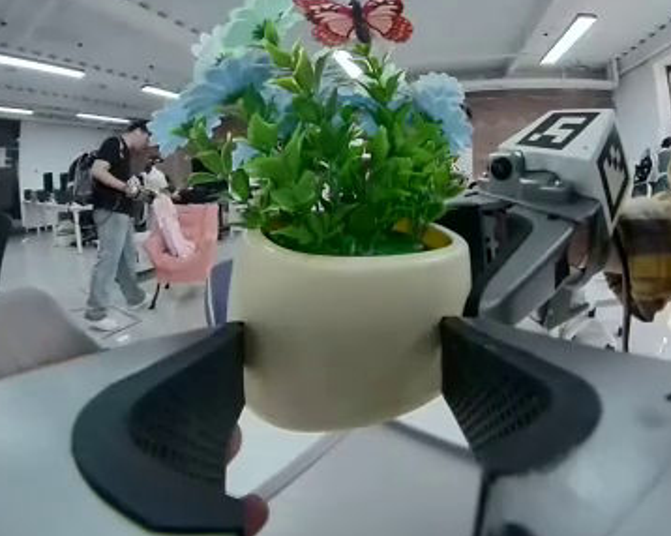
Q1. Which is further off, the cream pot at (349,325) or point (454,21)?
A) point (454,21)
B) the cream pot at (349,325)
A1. A)

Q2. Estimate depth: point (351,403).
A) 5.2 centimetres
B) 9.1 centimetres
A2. B)

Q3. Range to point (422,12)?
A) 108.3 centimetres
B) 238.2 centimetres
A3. B)

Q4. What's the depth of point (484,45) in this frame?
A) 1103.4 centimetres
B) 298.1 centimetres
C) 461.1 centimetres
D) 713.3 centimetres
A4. B)

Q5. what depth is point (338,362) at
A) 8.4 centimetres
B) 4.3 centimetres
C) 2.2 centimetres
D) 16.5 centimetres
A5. A)

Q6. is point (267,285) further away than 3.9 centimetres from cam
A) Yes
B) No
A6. A)

